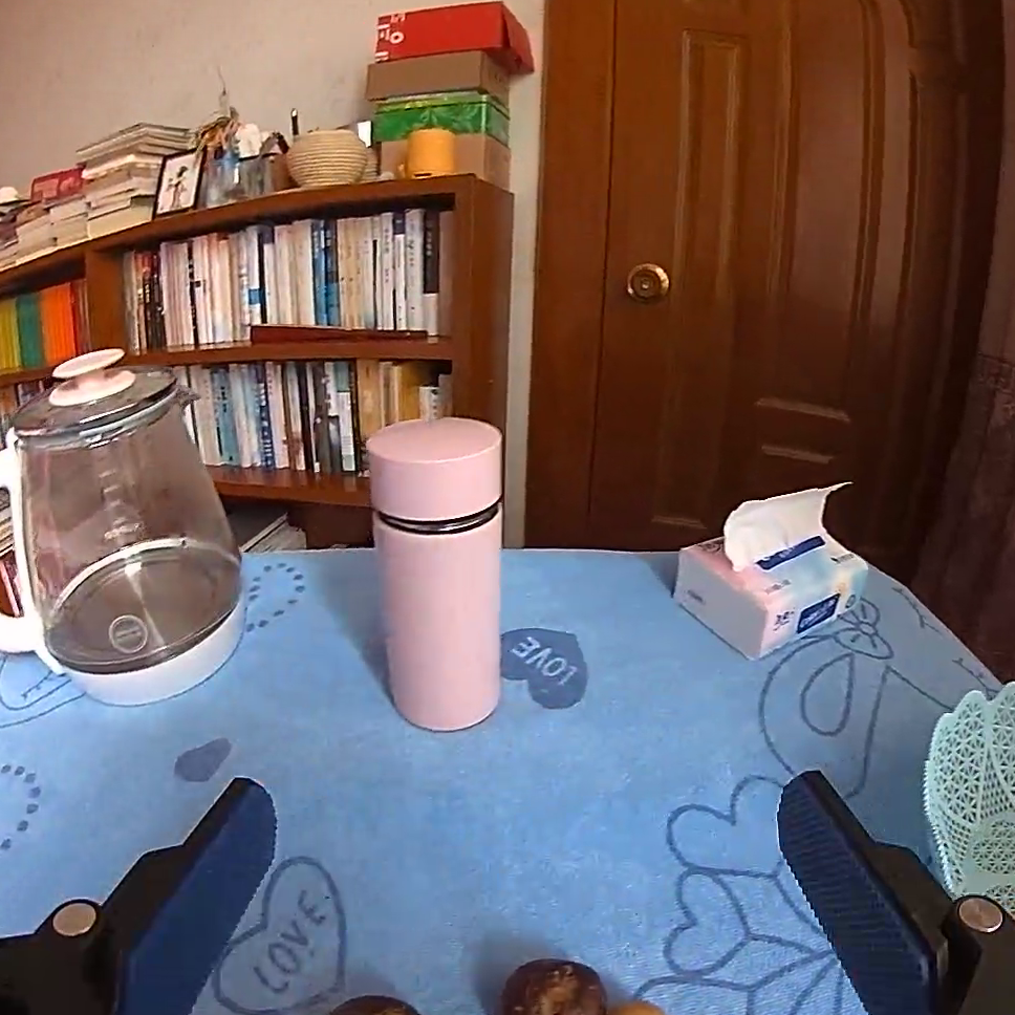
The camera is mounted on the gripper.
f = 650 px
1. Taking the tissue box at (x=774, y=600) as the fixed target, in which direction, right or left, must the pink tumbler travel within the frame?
Right
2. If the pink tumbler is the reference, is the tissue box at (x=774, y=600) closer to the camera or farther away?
Farther
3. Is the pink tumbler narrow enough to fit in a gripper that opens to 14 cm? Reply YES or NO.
YES
